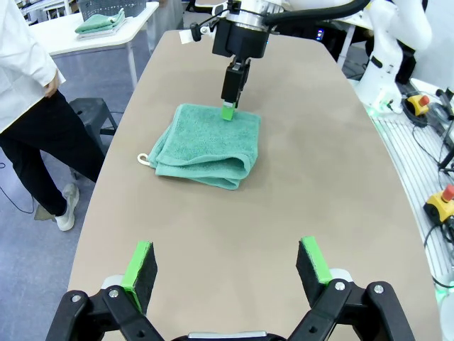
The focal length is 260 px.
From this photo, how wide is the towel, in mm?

~189 millimetres

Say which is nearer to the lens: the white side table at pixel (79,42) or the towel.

the towel

